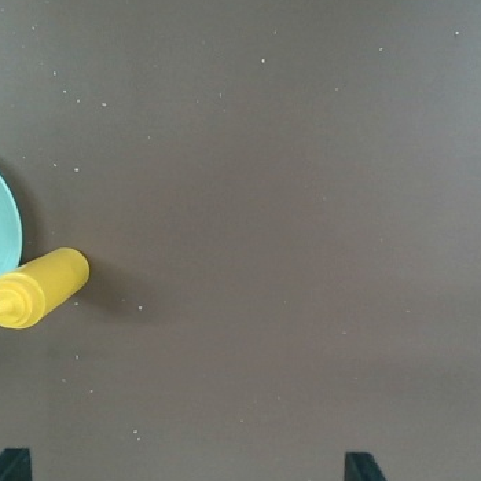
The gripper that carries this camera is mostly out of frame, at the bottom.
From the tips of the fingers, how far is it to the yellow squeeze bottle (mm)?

295 millimeters

